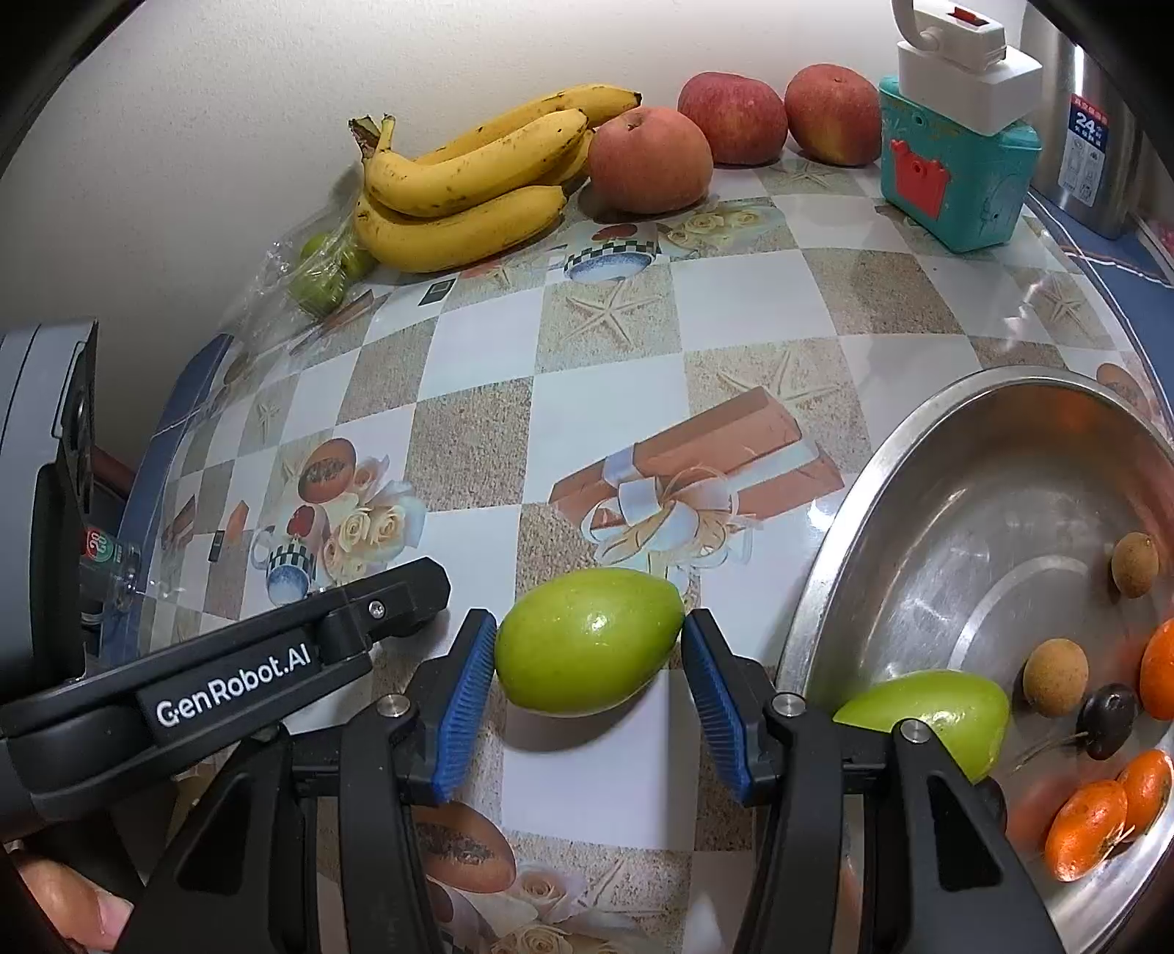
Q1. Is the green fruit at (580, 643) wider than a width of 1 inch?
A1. yes

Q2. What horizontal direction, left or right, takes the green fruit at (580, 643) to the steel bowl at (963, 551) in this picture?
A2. right

